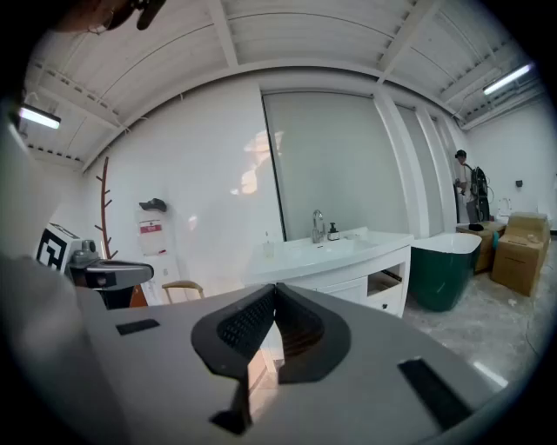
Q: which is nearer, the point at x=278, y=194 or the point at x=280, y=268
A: The point at x=280, y=268.
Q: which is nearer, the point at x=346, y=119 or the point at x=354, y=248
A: The point at x=354, y=248.
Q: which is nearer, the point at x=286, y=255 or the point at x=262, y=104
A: The point at x=286, y=255.
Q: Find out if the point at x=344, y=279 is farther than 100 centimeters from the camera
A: No.
